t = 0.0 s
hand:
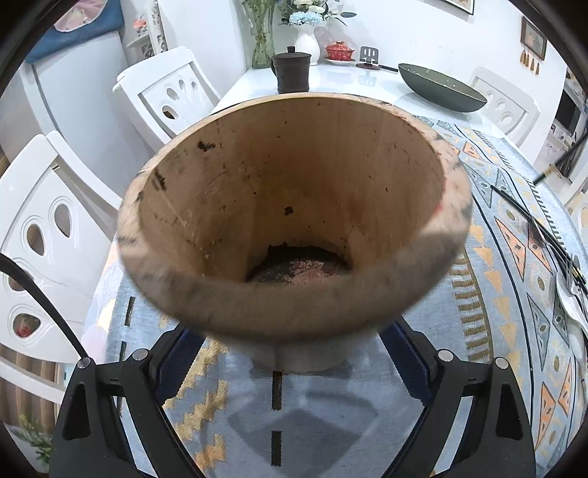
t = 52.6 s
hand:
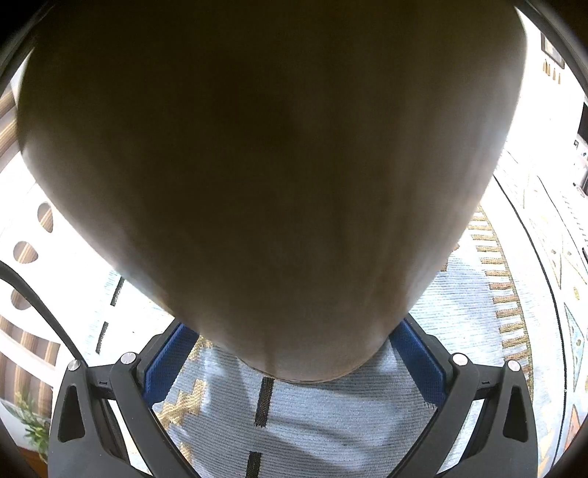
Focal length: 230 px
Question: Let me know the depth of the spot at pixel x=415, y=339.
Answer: 7.5 cm

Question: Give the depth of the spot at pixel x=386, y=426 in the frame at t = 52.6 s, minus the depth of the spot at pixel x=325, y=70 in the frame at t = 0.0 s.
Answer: -51.3 cm

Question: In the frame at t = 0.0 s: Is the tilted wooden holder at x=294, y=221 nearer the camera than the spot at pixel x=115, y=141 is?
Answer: Yes

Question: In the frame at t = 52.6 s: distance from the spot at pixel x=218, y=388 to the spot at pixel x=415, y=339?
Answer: 9.9 cm

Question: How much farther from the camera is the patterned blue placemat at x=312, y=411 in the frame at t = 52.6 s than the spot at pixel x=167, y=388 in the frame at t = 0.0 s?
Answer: 2.7 cm

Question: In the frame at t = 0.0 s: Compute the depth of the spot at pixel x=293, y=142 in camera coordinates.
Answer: 9.7 cm

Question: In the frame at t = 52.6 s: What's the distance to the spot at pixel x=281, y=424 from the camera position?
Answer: 8.7 cm

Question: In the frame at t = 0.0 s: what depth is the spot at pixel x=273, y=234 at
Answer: 13.4 cm

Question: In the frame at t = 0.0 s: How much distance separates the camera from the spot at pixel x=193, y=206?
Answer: 8.5 cm

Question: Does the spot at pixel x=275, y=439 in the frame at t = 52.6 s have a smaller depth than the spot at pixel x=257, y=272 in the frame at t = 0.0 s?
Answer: Yes

